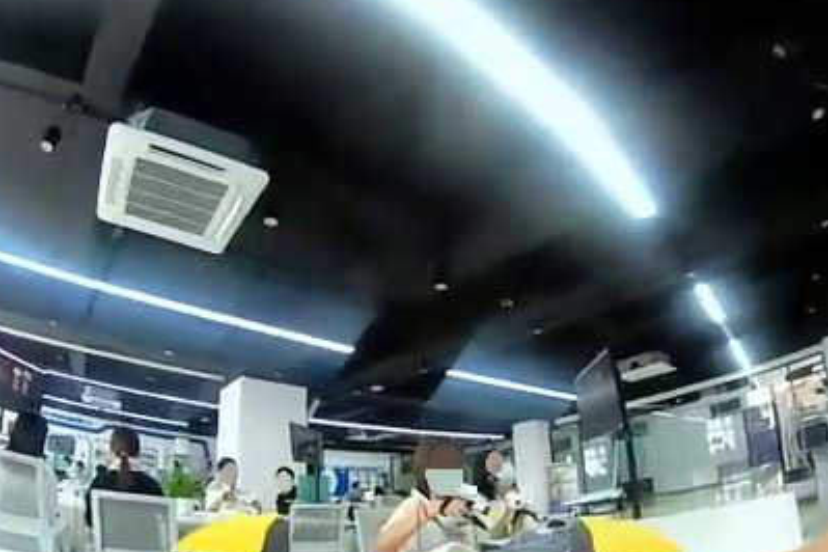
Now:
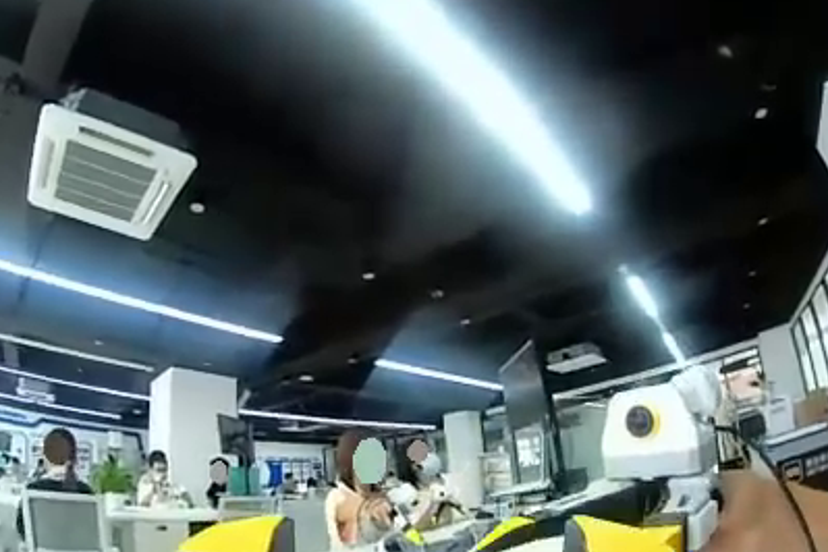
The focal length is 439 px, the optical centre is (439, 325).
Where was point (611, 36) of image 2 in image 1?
[667, 42]
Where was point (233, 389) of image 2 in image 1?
[303, 398]
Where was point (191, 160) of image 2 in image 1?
[264, 176]
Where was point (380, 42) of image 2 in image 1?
[444, 57]
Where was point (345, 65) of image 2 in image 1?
[411, 80]
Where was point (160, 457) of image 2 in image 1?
[230, 464]
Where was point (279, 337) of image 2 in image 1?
[350, 347]
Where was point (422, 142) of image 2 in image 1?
[490, 153]
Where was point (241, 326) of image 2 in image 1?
[312, 337]
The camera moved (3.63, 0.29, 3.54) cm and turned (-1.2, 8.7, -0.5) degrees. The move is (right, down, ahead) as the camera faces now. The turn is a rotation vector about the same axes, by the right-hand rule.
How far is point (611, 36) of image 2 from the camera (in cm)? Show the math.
In image 1: (667, 42)
Lens distortion: too large to triangulate
Depth ~ 169.6 cm
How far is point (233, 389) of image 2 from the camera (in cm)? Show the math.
In image 1: (303, 398)
Lens distortion: too large to triangulate
Depth ~ 580.6 cm
